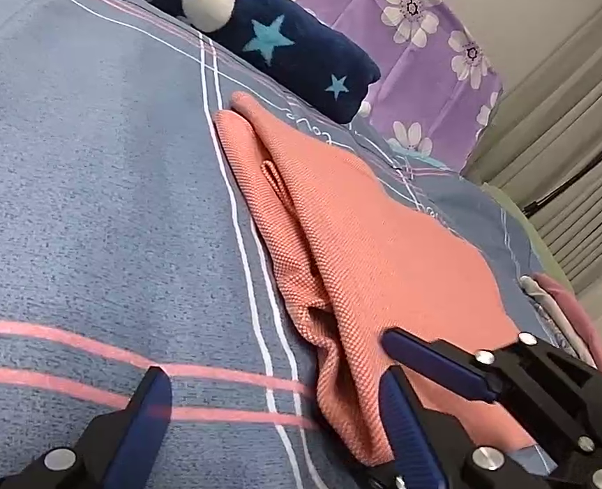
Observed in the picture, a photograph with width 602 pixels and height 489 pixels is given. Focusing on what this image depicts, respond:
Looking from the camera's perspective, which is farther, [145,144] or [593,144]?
[593,144]

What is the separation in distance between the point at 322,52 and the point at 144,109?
0.292m

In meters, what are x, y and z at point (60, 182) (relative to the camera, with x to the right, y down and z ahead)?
(-0.088, -0.024, 0.139)

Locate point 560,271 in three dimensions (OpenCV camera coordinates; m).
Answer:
(0.850, 0.078, 1.216)

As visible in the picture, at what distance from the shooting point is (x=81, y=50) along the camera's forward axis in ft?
0.699

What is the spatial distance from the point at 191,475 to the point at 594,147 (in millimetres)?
1824

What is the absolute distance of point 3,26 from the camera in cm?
17.5

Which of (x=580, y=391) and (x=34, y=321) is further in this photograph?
(x=580, y=391)

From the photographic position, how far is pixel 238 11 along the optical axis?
1.394ft

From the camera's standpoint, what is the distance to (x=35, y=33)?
0.629 feet

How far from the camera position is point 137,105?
21.4 cm

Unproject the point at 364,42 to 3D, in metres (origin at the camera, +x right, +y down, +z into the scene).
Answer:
(0.187, -0.579, 1.127)

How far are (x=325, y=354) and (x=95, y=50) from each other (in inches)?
8.74

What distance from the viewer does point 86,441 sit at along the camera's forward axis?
0.075m

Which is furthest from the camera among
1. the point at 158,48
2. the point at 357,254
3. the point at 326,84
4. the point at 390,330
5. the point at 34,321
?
the point at 326,84

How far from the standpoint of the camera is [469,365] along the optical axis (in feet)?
0.506

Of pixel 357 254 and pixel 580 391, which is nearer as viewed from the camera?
pixel 580 391

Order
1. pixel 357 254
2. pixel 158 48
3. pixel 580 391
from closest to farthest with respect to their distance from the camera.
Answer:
pixel 580 391, pixel 357 254, pixel 158 48

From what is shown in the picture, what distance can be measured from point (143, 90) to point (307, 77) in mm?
266

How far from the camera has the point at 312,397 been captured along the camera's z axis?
0.511ft

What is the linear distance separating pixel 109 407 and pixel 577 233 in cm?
165.1

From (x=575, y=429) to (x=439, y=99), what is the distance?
55.12 inches

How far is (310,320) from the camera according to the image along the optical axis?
6.88 inches
